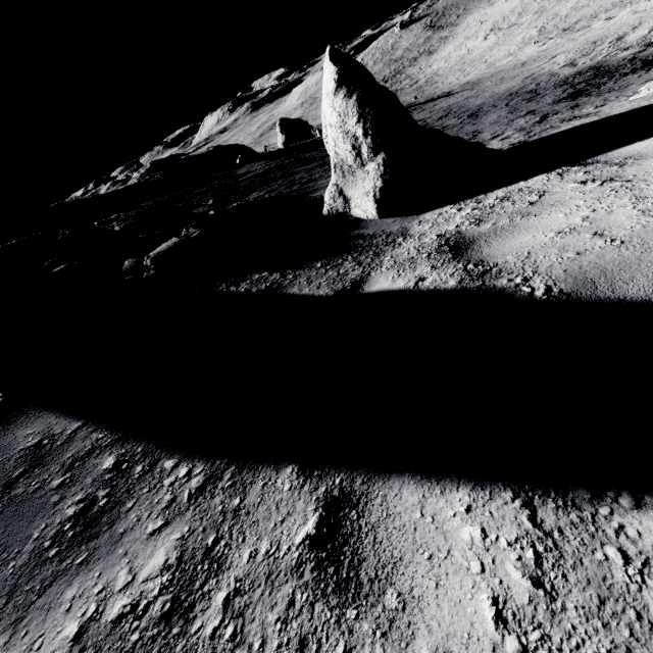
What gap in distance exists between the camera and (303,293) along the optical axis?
3.56m

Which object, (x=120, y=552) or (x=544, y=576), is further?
(x=120, y=552)

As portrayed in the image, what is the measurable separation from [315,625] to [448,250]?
300 centimetres

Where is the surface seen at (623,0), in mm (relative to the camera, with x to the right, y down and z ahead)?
(26175, -28689, 28734)

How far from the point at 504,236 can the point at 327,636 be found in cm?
306

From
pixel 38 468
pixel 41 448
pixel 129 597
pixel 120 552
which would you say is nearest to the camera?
pixel 129 597

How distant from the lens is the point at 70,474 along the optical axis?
200 cm

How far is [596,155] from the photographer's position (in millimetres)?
3941

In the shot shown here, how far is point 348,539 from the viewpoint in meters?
1.23

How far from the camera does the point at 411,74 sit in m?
67.7

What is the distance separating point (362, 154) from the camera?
519 cm

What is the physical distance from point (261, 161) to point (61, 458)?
2034 cm

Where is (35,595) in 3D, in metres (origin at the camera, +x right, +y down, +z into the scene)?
(-1.29, 1.19, 1.44)

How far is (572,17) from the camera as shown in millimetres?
36156

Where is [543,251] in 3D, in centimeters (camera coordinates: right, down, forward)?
(158, -55, 238)

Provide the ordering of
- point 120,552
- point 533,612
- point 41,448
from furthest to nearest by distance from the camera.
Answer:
point 41,448, point 120,552, point 533,612

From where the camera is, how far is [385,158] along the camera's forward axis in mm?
4965

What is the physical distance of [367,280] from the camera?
11.1 feet

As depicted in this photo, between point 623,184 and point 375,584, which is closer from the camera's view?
point 375,584

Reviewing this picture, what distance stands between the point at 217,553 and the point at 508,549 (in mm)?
1124

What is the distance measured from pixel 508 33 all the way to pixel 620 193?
67.8m

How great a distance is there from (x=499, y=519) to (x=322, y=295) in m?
2.59
